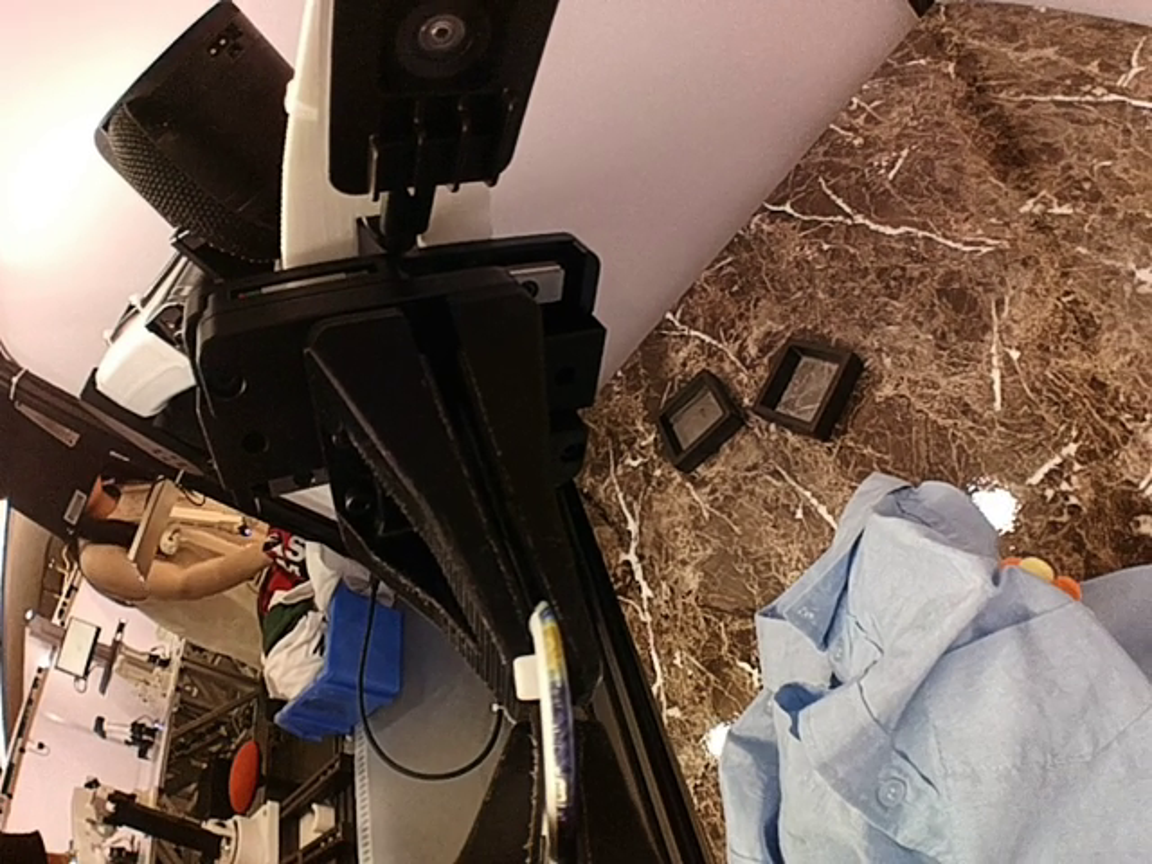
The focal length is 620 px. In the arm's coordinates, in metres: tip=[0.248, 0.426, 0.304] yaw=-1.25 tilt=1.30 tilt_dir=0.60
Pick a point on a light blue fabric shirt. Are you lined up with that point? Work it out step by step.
Light blue fabric shirt: pixel (949, 711)
Going straight down, the gripper lands at: (910, 785)
Gap right in the picture ≈ 0.029 m
Gap up in the picture ≈ 0.020 m
Picture right, in the arm's axes = (cos(yaw), sin(yaw)) = (cos(-1.25), sin(-1.25)) = (0.315, -0.949)
Picture up, in the arm's axes = (-sin(yaw), cos(yaw)) = (0.949, 0.315)
Move = gap right * picture right + gap up * picture up = 0.029 * (0.315, -0.949) + 0.020 * (0.949, 0.315) = (0.028, -0.021) m
Goal = tip + move = (0.248, 0.426) + (0.028, -0.021) = (0.276, 0.405) m
Length of the move = sqrt(0.028^2 + (-0.021)^2) = 0.035 m
Lined up (within 0.02 m)? 0.035 >= 0.02, so no
